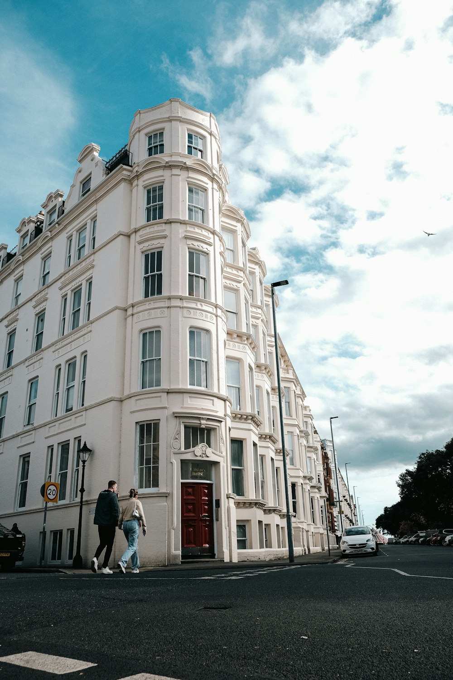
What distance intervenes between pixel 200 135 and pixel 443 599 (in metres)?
25.1

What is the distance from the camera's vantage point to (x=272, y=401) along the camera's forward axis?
36.9 m

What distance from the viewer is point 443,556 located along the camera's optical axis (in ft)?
64.6

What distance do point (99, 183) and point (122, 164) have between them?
1.81m

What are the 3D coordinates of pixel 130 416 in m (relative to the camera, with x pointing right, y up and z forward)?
(-3.83, -3.04, 21.52)

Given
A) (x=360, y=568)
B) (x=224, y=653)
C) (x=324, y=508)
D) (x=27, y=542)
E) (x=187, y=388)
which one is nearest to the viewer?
(x=224, y=653)

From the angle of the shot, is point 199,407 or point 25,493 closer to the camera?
point 199,407

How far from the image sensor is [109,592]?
7398 millimetres

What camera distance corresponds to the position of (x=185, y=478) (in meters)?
20.4

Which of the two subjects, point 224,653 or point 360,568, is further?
point 360,568

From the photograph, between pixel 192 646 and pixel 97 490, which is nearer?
pixel 192 646

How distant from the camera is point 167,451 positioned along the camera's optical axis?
20.2 m

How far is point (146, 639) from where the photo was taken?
412cm

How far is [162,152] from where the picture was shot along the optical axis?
86.2 ft

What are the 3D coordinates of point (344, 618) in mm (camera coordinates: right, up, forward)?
(1082, -2558, 4977)

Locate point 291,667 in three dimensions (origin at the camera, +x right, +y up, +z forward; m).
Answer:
(0.40, -2.02, 3.34)

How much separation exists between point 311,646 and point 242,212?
2784 centimetres

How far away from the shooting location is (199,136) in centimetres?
2711

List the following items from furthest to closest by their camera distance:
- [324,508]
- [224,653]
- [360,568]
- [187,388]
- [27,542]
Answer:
[324,508]
[27,542]
[187,388]
[360,568]
[224,653]

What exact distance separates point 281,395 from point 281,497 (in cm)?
1171

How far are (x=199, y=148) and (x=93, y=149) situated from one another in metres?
7.55

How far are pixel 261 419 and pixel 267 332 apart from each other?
10.4 m

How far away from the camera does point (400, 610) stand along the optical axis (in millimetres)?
5410
